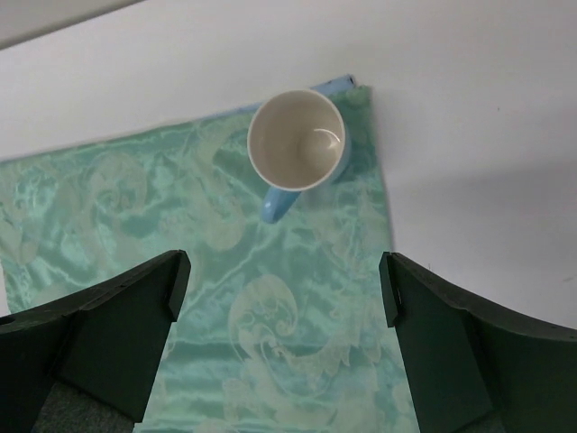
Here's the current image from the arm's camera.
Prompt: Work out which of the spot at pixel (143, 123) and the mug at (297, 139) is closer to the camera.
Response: mug at (297, 139)

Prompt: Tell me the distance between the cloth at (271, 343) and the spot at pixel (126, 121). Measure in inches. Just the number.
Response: 12.8

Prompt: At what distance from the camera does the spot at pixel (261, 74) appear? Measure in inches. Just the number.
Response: 15.3

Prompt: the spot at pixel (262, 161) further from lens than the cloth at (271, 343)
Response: No

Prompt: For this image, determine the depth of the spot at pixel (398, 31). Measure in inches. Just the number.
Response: 13.8

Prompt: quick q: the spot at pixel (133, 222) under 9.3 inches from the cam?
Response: No

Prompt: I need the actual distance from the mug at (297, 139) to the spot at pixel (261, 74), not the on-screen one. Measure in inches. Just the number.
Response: 3.4

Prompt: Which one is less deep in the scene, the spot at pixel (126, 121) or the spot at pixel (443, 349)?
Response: spot at pixel (443, 349)

